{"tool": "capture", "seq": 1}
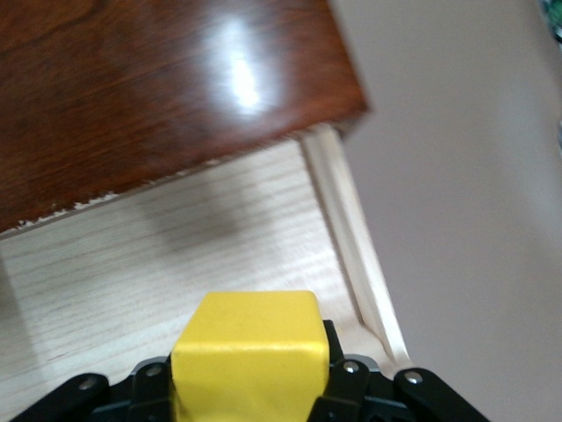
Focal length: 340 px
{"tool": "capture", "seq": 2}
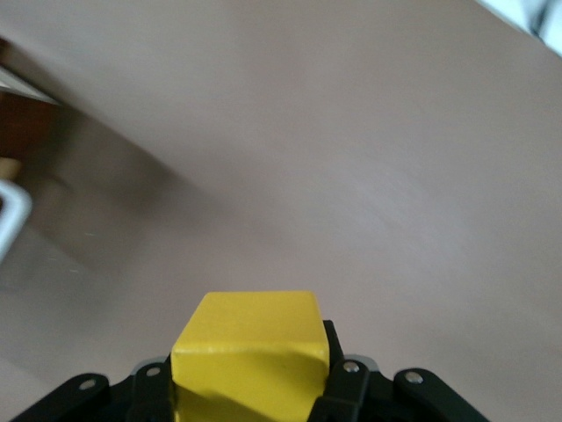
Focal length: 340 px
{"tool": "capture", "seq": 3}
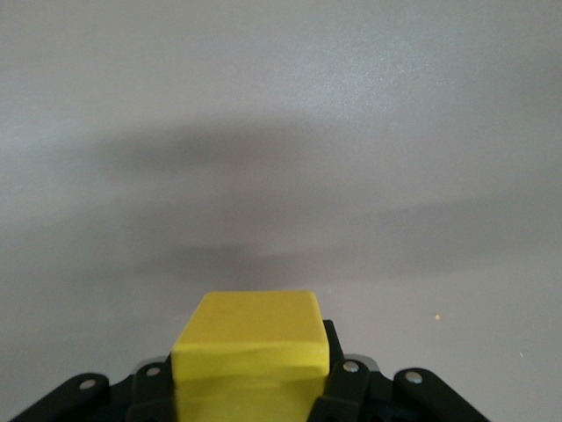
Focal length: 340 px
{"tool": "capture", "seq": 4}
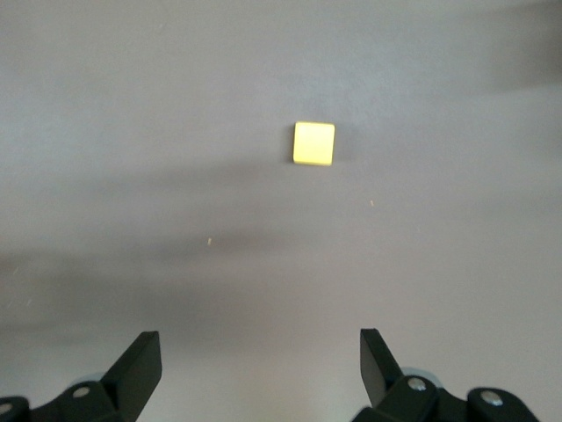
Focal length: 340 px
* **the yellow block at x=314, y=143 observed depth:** 17.4 in
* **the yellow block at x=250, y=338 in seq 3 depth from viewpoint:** 4.4 in
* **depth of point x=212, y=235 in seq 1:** 10.1 in
